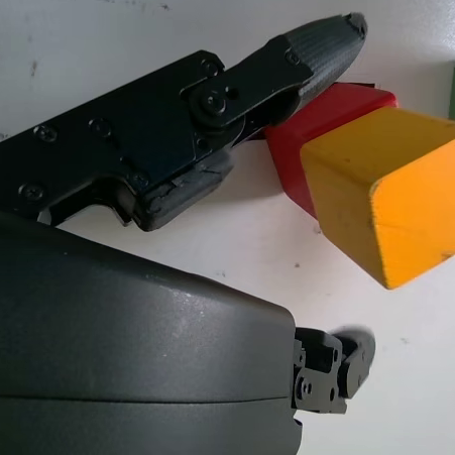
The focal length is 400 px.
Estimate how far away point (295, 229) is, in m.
0.219
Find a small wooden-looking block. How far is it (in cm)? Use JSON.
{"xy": [395, 177], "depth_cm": 11.4}
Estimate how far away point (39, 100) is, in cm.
16.0
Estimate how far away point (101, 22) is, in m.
0.158
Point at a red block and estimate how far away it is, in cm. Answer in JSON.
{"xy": [344, 102], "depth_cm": 17.0}
